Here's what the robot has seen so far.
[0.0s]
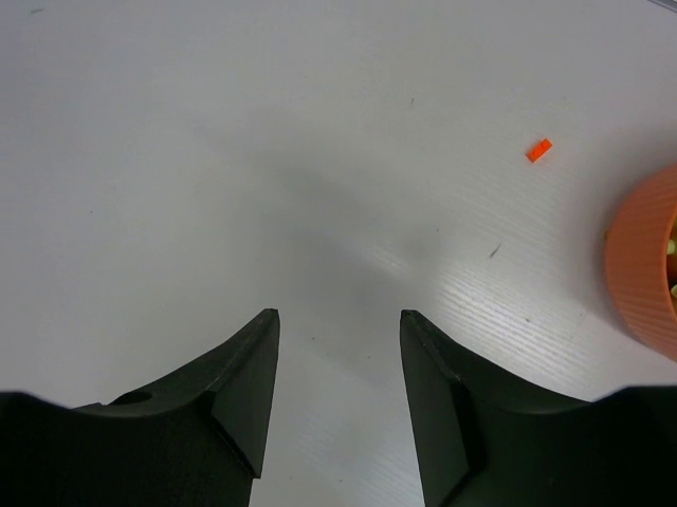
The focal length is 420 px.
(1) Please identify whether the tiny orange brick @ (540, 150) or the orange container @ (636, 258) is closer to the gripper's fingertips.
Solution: The orange container
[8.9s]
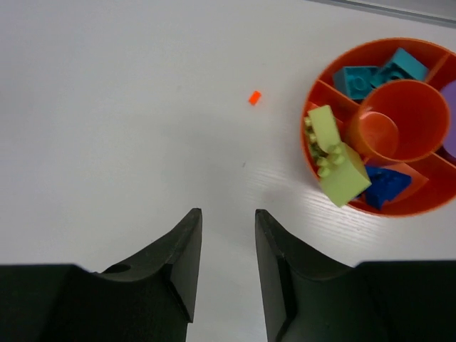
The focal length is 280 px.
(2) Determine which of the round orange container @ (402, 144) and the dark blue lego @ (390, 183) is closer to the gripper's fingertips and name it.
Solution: The dark blue lego
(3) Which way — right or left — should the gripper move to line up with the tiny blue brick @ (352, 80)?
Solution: Right
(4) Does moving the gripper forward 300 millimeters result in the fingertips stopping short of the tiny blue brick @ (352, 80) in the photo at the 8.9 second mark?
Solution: Nope
